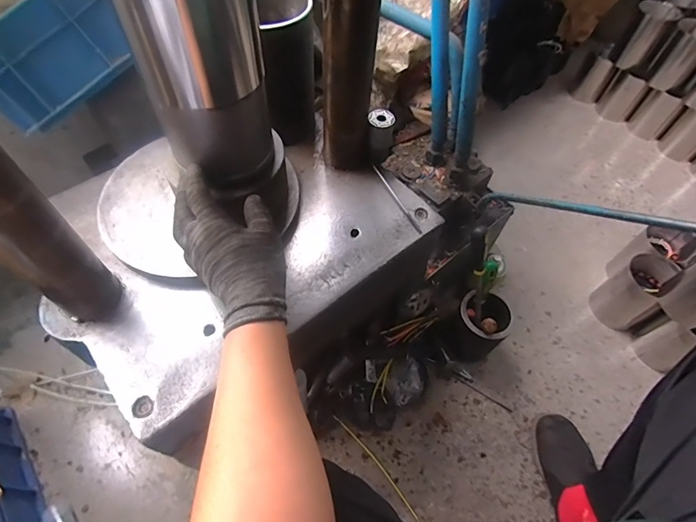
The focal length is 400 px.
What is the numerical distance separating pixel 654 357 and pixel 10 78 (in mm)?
1303

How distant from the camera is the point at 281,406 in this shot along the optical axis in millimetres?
338

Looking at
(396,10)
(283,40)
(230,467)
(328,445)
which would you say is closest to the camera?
(230,467)

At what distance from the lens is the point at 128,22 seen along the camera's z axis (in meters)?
0.33

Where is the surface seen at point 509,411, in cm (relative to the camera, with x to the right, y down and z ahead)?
(34.4, 32.1, 86.4)

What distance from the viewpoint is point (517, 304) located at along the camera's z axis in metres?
1.00

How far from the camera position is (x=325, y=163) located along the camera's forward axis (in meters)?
0.62

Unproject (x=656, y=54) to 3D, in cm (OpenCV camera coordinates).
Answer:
(96.1, -64.3, 127.0)

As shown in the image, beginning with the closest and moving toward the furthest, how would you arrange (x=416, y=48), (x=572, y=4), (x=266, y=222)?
(x=266, y=222), (x=416, y=48), (x=572, y=4)

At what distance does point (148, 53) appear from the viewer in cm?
34.7

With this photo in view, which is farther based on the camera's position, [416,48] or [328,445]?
[328,445]

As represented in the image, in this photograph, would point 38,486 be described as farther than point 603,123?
No

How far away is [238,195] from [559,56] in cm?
143.9

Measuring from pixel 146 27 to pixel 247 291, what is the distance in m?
0.24

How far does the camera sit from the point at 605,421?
2.827ft

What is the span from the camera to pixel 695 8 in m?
1.26

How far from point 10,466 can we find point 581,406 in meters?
1.12

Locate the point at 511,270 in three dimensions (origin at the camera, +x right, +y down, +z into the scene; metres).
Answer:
(0.421, 0.023, 1.042)

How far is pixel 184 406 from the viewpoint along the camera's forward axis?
41.7 cm

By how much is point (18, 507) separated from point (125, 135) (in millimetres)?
658

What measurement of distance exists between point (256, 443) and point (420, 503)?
1.943 ft

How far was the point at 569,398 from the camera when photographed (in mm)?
881

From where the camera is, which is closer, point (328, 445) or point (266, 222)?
point (266, 222)
